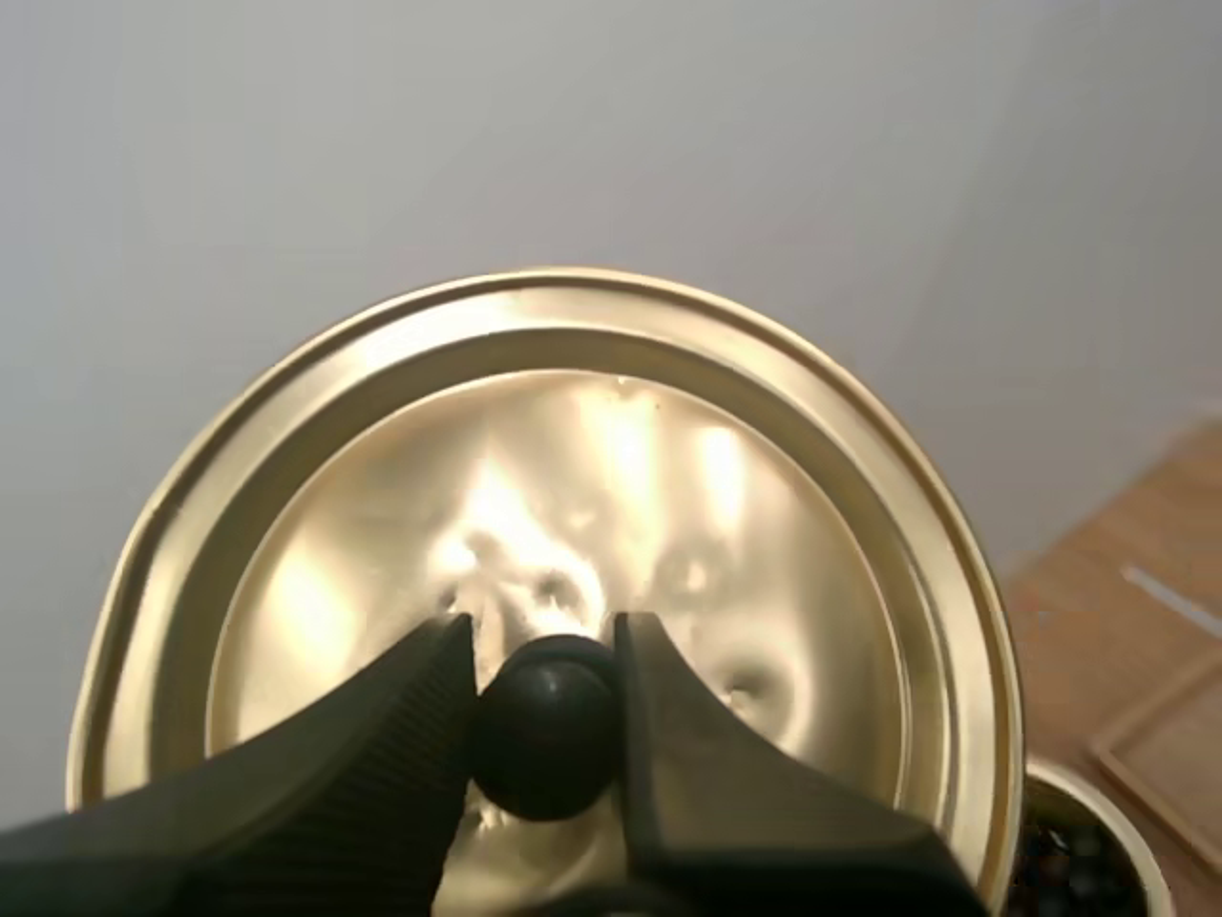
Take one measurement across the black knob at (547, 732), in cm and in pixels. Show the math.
Actual span ≈ 2.8 cm
Edge pixels: (547, 639), (547, 820)
Span in pixels = 820 - 639 = 181 px
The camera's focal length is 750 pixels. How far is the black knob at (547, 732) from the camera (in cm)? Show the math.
Depth = focal length * actual span / span in pixels = 750 * 2.8 / 181 = 11.6 cm
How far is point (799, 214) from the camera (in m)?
0.409
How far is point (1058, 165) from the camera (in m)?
0.453
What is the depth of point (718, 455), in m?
0.160
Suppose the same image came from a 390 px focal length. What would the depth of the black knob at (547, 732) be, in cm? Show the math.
Depth = focal length * actual span / span in pixels = 390 * 2.8 / 181 = 6.0 cm
